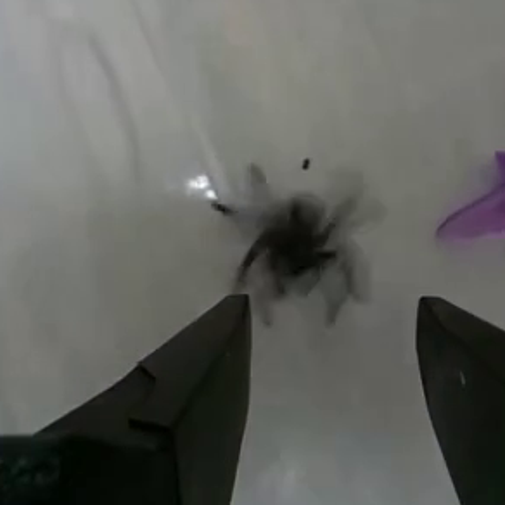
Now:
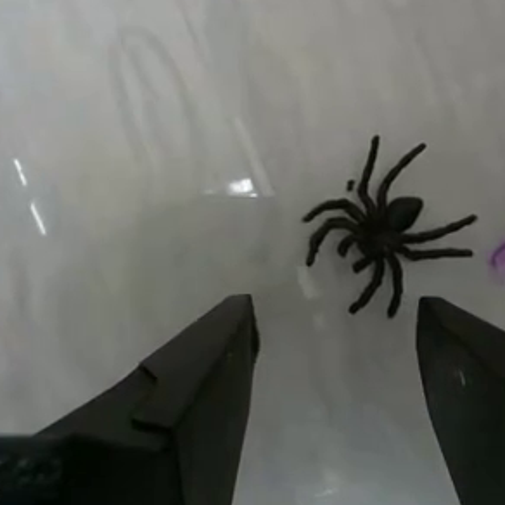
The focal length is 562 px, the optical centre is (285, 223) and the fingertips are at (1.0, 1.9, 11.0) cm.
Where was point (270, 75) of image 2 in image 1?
[223, 74]
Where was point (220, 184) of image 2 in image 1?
[178, 180]
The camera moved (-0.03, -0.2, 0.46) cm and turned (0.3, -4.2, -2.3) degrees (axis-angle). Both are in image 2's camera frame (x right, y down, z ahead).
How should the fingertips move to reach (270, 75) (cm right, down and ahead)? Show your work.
Same point in image 1: (223, 74)
Lens distortion: small
Without the rotation = (223, 74) rotated by (-0.3, 4.2, 2.3) degrees = (270, 76)
Disparity in y = 76 - 75 = 1 px, too small to triangulate
Depth ≈ 10.8 cm
Right of the camera = (x - centre x) · depth / focal length = (270 - 285) · 10.8 / 562 = -0.3 cm
Down from the camera = (y - centre y) · depth / focal length = (75 - 223) · 10.8 / 562 = -2.8 cm
Offset = (right, down, depth) - fingertips = (-0.3, -2.8, 10.8) - (1.0, 1.9, 11.0) = (-1.3, -4.7, -0.2) cm
Would the fingertips close on that exact spot? no
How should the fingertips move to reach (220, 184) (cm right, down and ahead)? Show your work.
Same point in image 1: (178, 180)
Lens distortion: small
Without the rotation = (178, 180) rotated by (-0.3, 4.2, 2.3) degrees = (222, 180)
Disparity in y = 180 - 184 = -4 px, too small to triangulate
Depth ≈ 10.6 cm
Right of the camera = (x - centre x) · depth / focal length = (220 - 285) · 10.6 / 562 = -1.2 cm
Down from the camera = (y - centre y) · depth / focal length = (184 - 223) · 10.6 / 562 = -0.7 cm
Offset = (right, down, depth) - fingertips = (-1.2, -0.7, 10.6) - (1.0, 1.9, 11.0) = (-2.2, -2.6, -0.4) cm
Would the fingertips close on that exact spot? no
